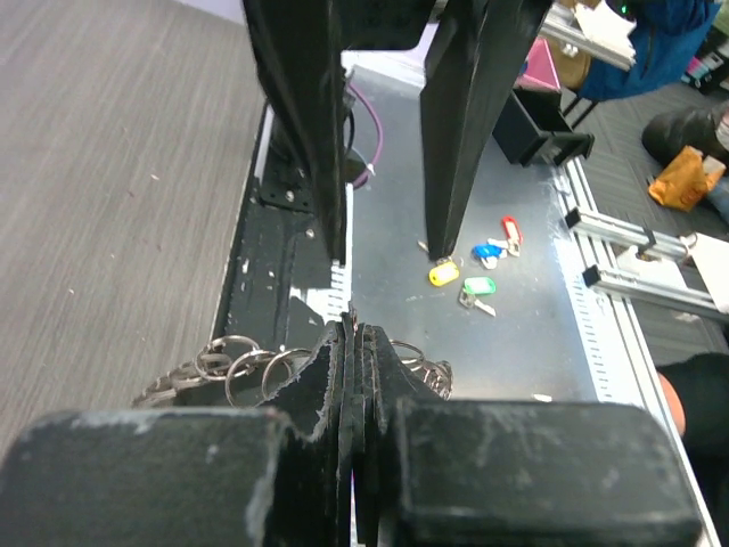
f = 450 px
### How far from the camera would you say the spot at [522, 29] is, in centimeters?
About 11.3 centimeters from the camera.

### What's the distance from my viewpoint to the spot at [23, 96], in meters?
It's roughly 0.485 meters from the lens.

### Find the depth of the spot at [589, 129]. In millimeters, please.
2807 millimeters or so.

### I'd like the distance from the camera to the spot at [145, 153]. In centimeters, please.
It's roughly 50.4 centimeters from the lens.

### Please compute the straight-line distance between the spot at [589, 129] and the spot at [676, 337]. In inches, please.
~57.1 inches

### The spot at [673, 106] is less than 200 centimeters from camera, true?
no

